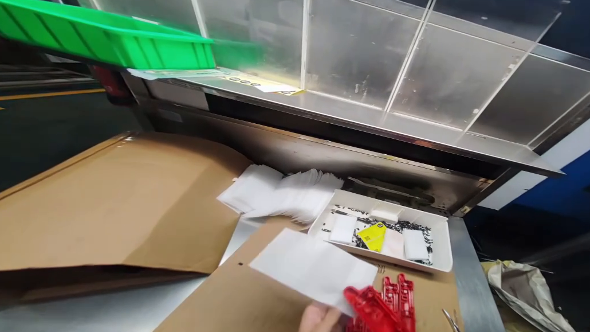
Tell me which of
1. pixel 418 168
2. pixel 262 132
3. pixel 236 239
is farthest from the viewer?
pixel 262 132

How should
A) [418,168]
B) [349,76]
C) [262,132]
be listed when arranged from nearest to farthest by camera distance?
[349,76] < [418,168] < [262,132]

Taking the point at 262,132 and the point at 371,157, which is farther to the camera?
the point at 262,132

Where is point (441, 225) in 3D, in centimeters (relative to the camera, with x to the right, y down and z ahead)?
(43.0, 25.2, 46.2)

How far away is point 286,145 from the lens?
2.272 feet

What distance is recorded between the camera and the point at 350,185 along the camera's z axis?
66.0 centimetres

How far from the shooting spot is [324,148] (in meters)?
0.630

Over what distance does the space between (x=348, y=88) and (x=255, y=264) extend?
19.28 inches

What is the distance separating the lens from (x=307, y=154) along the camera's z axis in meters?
0.676

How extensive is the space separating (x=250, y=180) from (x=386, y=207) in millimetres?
450

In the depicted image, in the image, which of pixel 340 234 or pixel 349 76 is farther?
pixel 340 234

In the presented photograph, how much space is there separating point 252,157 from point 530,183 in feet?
3.213

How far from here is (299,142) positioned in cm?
65.8

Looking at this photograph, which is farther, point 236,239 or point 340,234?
point 236,239

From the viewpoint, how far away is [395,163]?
54.4 centimetres

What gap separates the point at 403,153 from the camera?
0.527 metres

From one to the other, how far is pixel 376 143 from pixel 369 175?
14.6cm

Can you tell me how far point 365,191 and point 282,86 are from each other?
449 millimetres

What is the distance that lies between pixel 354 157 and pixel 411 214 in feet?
1.012

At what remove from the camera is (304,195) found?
586mm

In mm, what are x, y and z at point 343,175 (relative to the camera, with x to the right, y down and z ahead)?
(161, 46, 652)

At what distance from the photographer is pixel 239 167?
751 millimetres

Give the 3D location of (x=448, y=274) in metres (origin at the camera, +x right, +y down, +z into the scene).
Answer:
(0.387, 0.394, 0.388)
